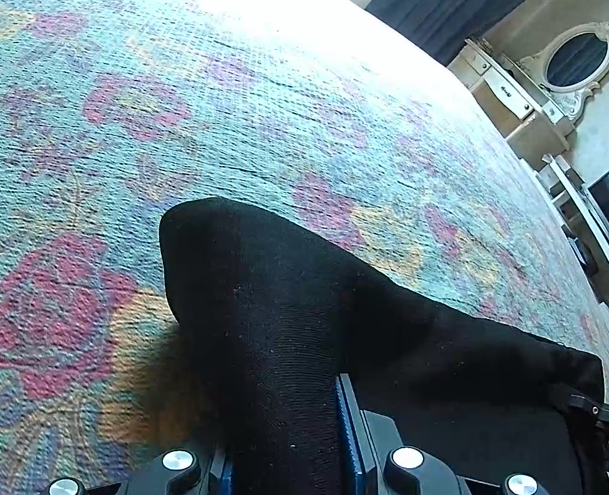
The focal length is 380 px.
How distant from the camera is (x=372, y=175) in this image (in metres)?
0.342

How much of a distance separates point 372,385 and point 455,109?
2.868 feet

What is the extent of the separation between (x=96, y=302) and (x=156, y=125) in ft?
0.423

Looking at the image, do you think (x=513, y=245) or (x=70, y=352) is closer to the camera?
(x=70, y=352)

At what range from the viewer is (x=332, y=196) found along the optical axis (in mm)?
280

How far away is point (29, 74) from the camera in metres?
0.185

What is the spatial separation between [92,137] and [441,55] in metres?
3.005

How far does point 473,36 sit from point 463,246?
2.856 m

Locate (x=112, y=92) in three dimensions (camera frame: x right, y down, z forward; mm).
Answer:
(-124, -105, 216)

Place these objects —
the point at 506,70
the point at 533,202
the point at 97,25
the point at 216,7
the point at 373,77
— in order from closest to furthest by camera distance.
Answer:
1. the point at 97,25
2. the point at 216,7
3. the point at 373,77
4. the point at 533,202
5. the point at 506,70

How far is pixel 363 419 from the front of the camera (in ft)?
0.313

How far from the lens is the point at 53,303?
12.3 centimetres

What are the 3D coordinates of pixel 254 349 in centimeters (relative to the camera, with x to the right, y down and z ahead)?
(-1.5, 3.0, 11.1)

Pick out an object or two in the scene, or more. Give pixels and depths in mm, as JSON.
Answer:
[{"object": "black pants", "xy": [290, 322], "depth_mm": 127}, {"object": "floral bedspread", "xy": [40, 122], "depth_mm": 169}]

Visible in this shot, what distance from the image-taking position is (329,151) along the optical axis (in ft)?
1.062

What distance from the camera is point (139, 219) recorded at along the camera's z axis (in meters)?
0.171

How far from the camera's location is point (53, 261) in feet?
0.436

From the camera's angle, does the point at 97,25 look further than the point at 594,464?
Yes
